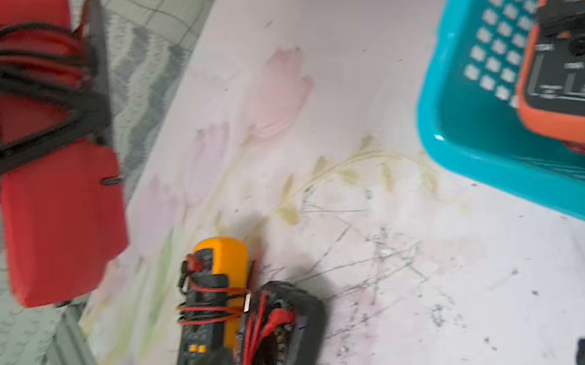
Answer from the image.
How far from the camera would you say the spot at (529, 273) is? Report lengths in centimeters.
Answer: 26.9 centimeters.
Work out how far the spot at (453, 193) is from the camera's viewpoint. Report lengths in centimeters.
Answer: 32.4 centimeters.
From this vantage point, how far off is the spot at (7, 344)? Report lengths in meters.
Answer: 0.765 meters.
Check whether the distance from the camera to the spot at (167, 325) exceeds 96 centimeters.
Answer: No.
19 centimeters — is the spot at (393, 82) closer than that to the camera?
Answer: No.
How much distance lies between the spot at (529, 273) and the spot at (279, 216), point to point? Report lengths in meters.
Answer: 0.259 meters.
